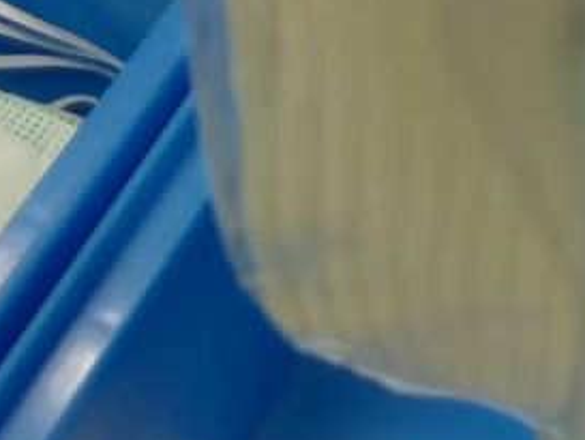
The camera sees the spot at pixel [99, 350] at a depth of 21.8 cm.
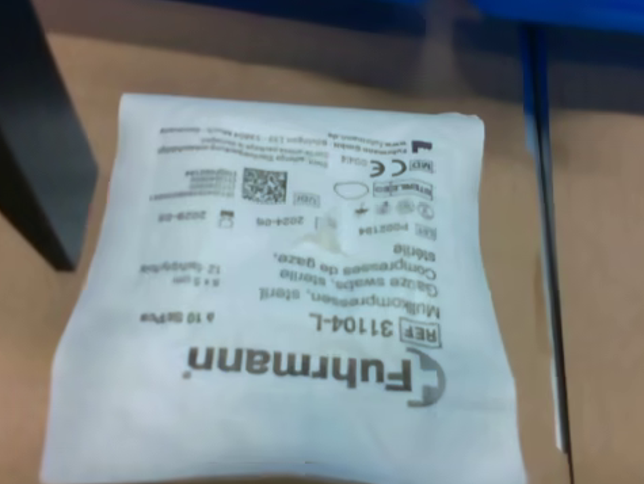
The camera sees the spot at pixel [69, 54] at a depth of 21.2 cm.
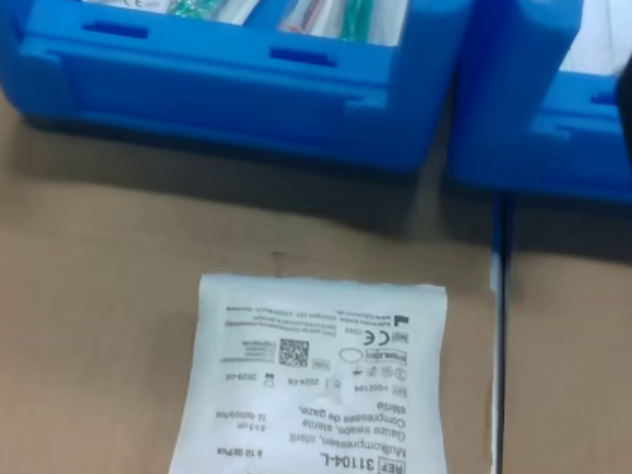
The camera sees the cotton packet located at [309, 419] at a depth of 25.2 cm.
